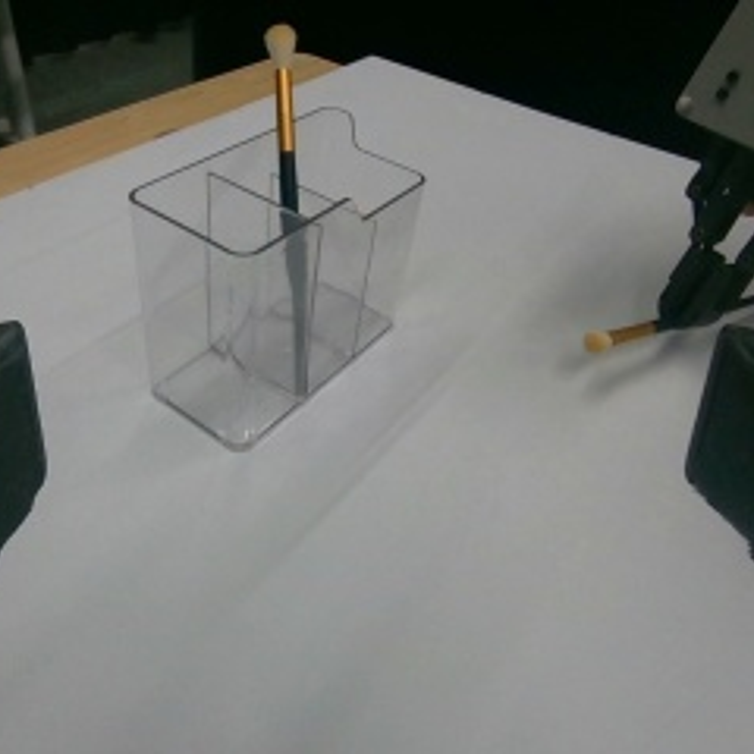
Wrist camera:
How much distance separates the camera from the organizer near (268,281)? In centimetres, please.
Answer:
24.5 cm
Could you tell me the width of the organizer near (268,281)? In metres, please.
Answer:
0.145 m
